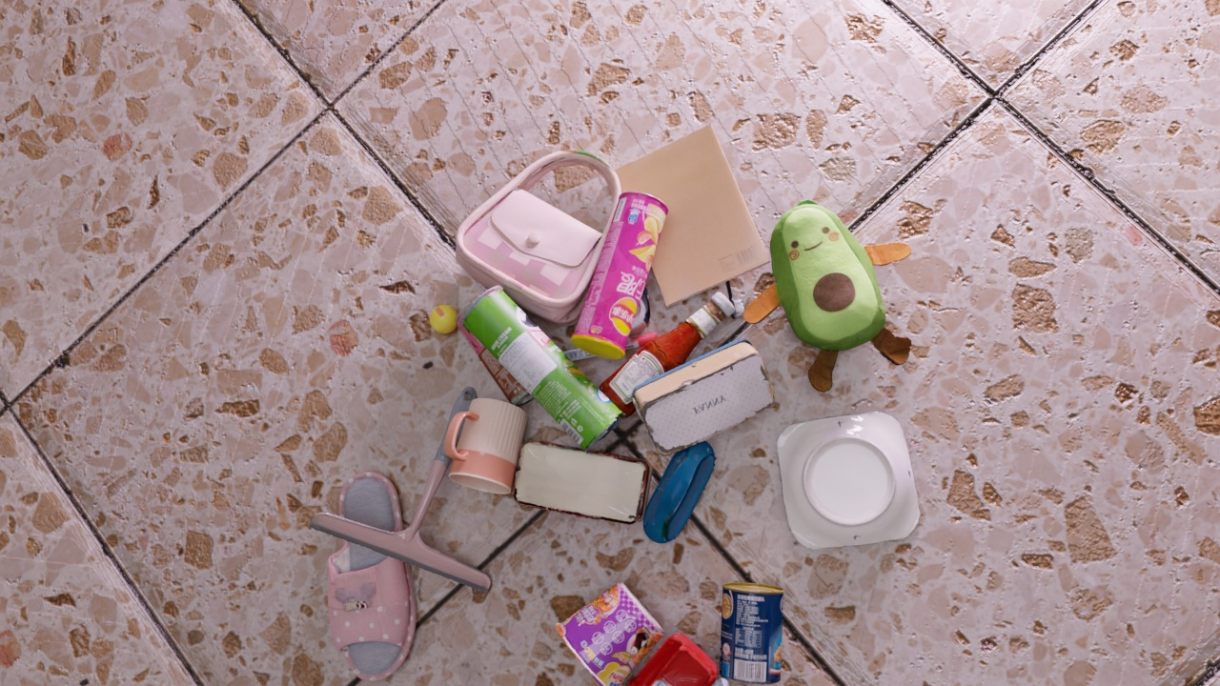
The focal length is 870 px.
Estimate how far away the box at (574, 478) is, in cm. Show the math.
Edges: (516, 471), (646, 494)
Actual size across the view ≈ 17.1 cm
Apparent size = √((646 - 516)² + (494 - 471)²) = 132 px
Depth = focal length · actual size / apparent size = 870 · 17.1 / 132 = 112.7 cm
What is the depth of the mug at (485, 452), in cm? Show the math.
Edges: (493, 399), (472, 489)
Actual size across the view ≈ 12.0 cm
Apparent size = √((493 - 472)² + (489 - 399)²) = 92 px
Depth = focal length · actual size / apparent size = 870 · 12.0 / 92 = 113.5 cm
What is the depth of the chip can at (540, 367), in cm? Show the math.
Edges: (473, 301), (603, 436)
Actual size across the view ≈ 23.8 cm
Apparent size = √((603 - 473)² + (436 - 301)²) = 187 px
Depth = focal length · actual size / apparent size = 870 · 23.8 / 187 = 110.7 cm
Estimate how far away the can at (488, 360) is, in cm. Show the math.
Edges: (459, 319), (526, 403)
Actual size across the view ≈ 14.5 cm
Apparent size = √((526 - 459)² + (403 - 319)²) = 107 px
Depth = focal length · actual size / apparent size = 870 · 14.5 / 107 = 117.9 cm
